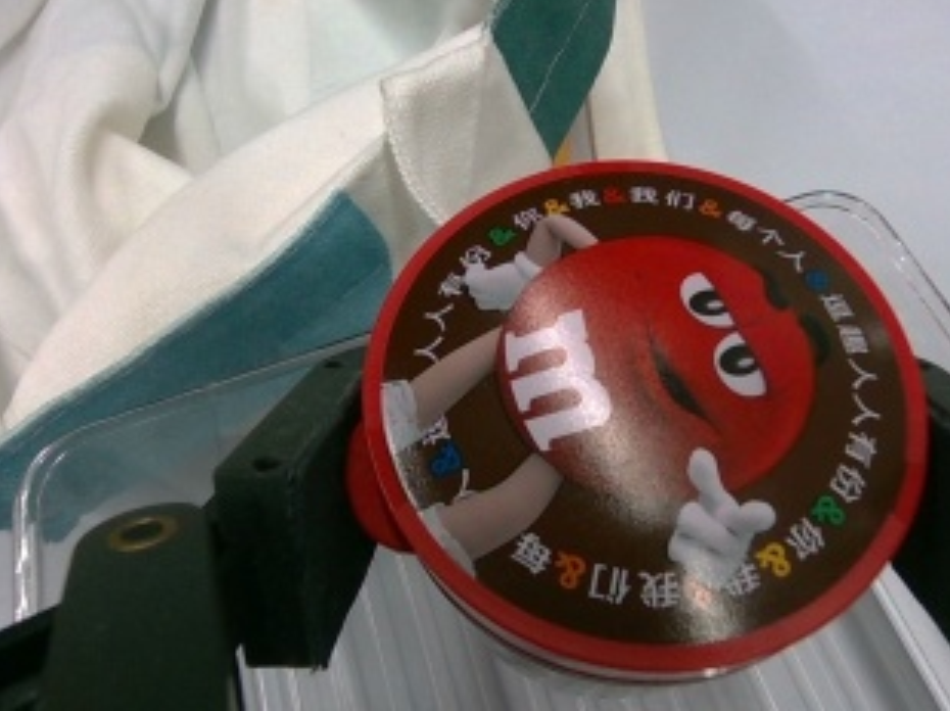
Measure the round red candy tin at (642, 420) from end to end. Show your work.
Physical size ≈ 6.4 cm
Edge pixels: (439, 230), (844, 608)
Apparent size = √((844 − 439)² + (608 − 230)²) = 554 px
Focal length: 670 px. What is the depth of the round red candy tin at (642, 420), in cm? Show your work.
Depth = focal length × physical size / apparent size = 670 × 6.4 / 554 = 7.7 cm
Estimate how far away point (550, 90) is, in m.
0.163
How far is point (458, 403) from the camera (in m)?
0.077
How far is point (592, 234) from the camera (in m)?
0.087
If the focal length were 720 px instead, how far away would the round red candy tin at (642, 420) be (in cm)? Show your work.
Depth = focal length × physical size / apparent size = 720 × 6.4 / 554 = 8.3 cm
